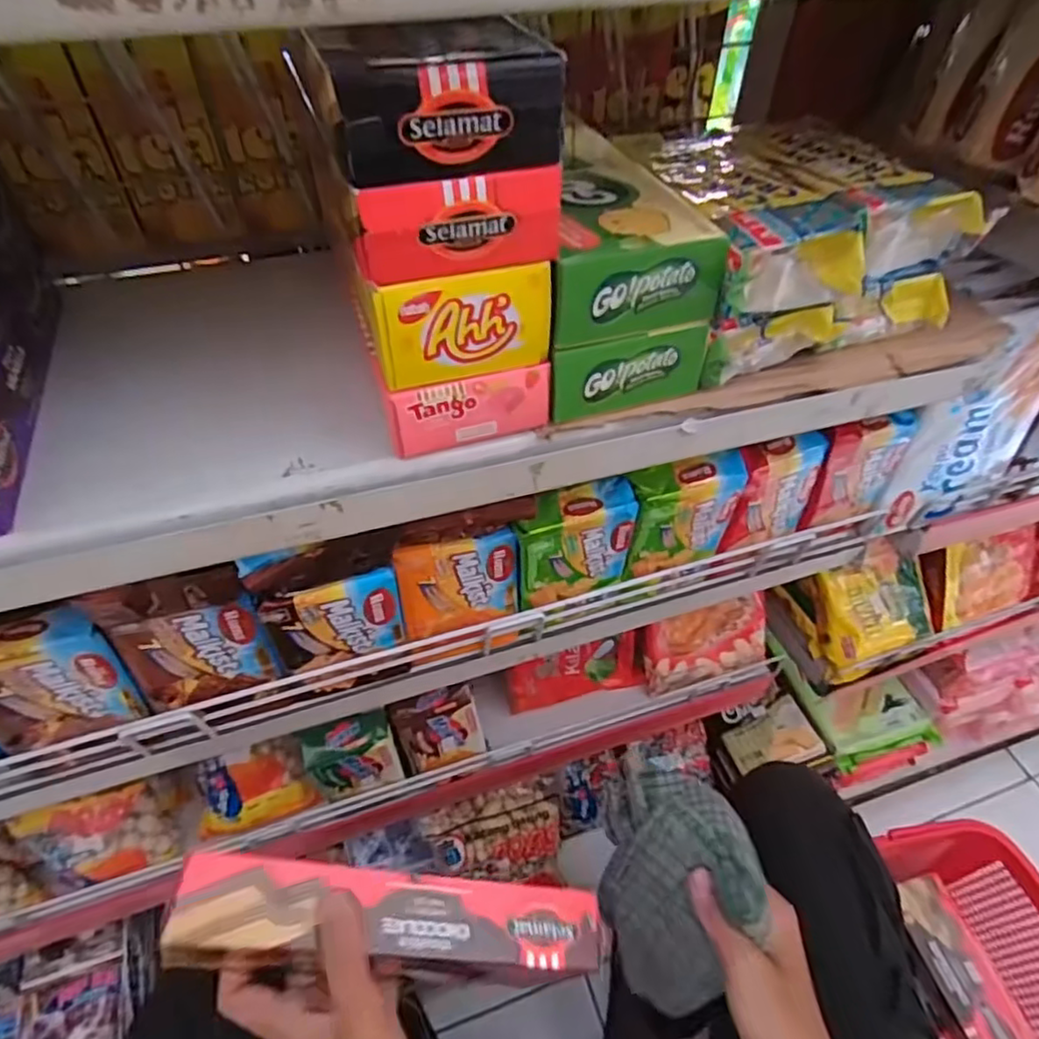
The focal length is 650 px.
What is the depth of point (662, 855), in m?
0.415
